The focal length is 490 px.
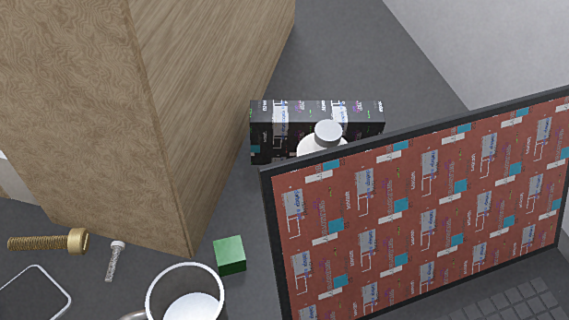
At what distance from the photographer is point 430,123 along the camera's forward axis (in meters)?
0.450

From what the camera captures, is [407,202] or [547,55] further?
[547,55]

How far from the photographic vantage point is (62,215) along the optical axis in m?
0.583

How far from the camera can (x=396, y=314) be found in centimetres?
54.3

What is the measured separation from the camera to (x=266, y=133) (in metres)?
0.611

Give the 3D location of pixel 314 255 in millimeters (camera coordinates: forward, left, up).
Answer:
(472, -30, -92)

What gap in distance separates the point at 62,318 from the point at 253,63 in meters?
0.362

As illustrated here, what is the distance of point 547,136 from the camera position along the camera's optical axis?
0.503 metres

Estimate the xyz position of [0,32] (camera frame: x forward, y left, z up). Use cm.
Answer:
(34.8, 19.4, 8.7)

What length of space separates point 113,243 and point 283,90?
327 millimetres

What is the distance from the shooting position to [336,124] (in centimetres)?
53.1

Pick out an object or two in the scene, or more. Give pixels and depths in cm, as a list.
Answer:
- mug (182, 312): 54.8 cm
- box (301, 119): 59.8 cm
- bolt (113, 259): 57.4 cm

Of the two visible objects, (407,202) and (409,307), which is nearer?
(407,202)

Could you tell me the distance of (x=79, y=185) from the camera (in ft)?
1.669

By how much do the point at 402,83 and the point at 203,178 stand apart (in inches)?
15.16

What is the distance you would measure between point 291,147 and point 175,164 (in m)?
0.218

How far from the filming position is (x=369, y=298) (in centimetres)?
52.3
